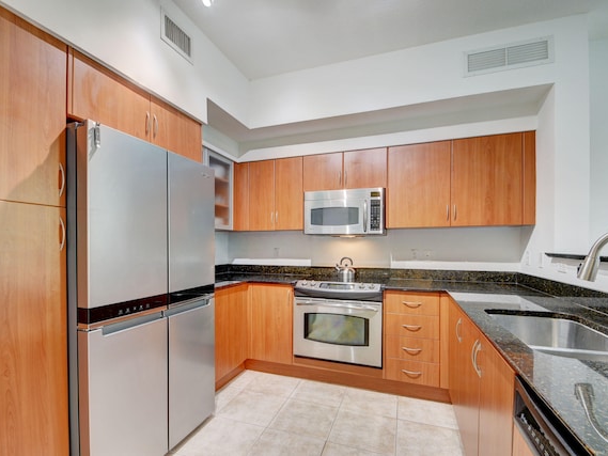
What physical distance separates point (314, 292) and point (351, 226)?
697mm

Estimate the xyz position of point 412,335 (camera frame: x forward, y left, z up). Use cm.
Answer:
(241, -88, -88)

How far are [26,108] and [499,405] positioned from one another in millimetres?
2154

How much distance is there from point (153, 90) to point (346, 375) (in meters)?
2.64

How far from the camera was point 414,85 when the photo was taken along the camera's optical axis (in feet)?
7.95

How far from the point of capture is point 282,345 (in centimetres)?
275

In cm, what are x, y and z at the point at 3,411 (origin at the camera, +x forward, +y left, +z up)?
(109, 114, -69)

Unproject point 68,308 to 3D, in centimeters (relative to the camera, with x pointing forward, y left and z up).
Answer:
(130, 106, -36)

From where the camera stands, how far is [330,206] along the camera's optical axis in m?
2.86

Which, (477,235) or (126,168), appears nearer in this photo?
(126,168)

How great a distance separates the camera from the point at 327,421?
2097mm

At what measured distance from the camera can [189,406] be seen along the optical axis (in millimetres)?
1859

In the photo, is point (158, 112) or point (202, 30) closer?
point (158, 112)

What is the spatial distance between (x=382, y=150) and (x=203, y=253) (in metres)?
1.87

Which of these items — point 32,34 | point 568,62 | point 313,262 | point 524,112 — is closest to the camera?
point 32,34

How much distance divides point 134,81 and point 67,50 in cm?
34

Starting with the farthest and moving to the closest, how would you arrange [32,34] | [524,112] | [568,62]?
[524,112] > [568,62] > [32,34]

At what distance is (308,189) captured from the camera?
9.89 feet

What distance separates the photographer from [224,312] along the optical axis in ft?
8.21

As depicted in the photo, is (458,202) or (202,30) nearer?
(202,30)

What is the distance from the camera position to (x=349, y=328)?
257 cm

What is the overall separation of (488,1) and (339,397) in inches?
119

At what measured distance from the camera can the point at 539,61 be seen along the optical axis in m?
2.14
